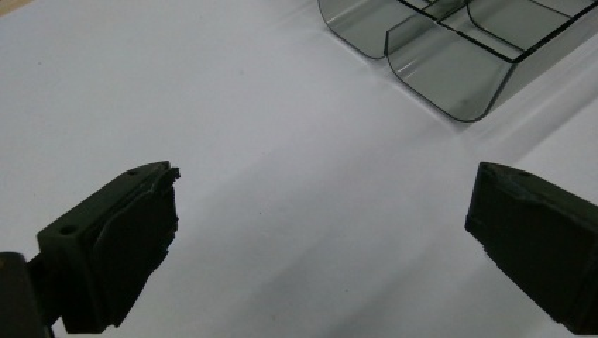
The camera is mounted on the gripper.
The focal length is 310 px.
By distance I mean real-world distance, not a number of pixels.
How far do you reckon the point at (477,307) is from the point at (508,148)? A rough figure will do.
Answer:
3 inches
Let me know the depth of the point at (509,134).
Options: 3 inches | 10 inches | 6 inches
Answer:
6 inches
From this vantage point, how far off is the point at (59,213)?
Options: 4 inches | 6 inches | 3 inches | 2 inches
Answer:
6 inches
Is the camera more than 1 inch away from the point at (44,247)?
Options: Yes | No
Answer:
Yes
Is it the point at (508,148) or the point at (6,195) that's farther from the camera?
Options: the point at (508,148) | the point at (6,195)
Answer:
the point at (6,195)
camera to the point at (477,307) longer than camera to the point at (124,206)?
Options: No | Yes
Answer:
Yes
